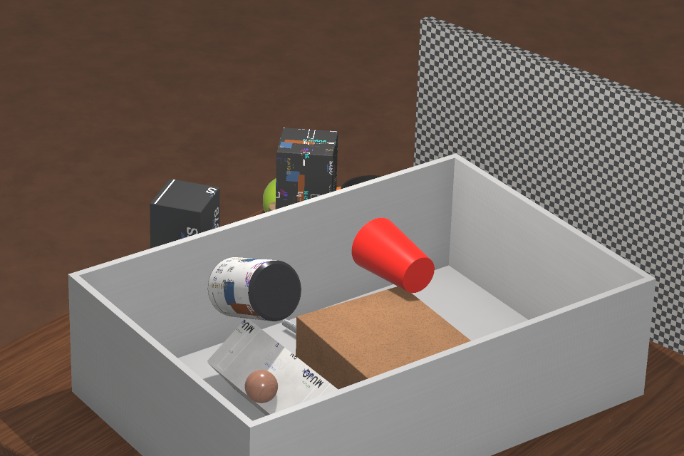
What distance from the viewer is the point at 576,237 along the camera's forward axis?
9.877ft

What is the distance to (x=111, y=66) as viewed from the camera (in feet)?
17.748

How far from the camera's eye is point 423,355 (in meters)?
2.885

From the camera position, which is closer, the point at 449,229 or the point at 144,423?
the point at 144,423

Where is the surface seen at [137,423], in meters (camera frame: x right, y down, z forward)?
(-0.245, 0.234, 2.837)

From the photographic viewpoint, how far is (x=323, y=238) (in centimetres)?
310.4

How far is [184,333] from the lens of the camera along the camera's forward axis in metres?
3.027

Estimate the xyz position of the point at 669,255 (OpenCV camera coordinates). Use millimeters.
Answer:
(474, 40, 3426)

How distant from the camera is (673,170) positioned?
336.5cm

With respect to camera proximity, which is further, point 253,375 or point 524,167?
point 524,167

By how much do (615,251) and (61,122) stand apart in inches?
77.30

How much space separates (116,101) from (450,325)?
2425 millimetres

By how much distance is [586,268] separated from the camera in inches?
118.57

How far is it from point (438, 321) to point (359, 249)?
15.6 cm

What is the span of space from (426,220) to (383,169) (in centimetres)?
180.0

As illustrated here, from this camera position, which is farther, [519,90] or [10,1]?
[10,1]

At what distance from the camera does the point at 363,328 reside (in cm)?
293.5
